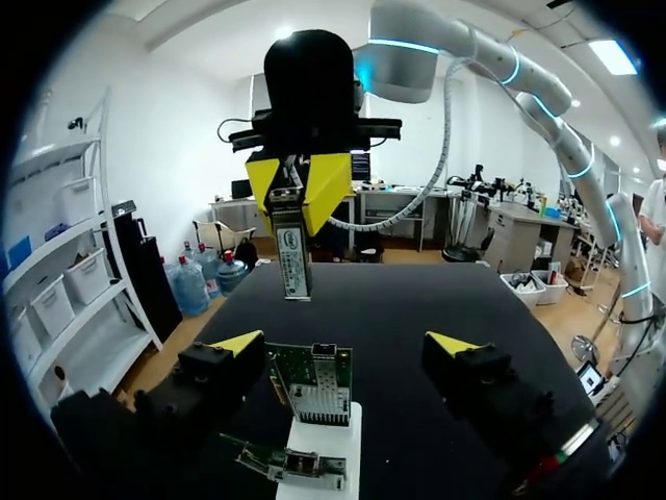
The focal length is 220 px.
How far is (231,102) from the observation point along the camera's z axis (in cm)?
229.6

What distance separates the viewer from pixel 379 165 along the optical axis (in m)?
2.639

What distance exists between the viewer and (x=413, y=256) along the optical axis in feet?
8.204

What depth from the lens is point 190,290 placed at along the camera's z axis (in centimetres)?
140.2

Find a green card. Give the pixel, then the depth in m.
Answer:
[312, 380], 0.150 m

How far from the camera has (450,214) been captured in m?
2.367

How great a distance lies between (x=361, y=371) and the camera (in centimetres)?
28.0

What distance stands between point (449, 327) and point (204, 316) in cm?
175.3

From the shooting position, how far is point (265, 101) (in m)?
2.360

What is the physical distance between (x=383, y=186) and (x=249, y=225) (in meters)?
2.031

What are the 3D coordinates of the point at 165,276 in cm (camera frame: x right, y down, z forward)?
(-132.0, 16.3, 123.0)

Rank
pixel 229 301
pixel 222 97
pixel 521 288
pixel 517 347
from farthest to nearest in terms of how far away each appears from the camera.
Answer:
pixel 222 97, pixel 521 288, pixel 229 301, pixel 517 347

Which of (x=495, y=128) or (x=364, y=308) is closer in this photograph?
(x=364, y=308)

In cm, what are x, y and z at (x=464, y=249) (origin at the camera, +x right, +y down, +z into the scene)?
(100.5, -4.3, 161.9)

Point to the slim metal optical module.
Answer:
[292, 255]

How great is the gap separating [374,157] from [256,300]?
261.2 cm

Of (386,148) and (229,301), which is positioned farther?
(386,148)

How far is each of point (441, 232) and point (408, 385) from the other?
2771 millimetres

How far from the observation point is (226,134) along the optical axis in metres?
2.379
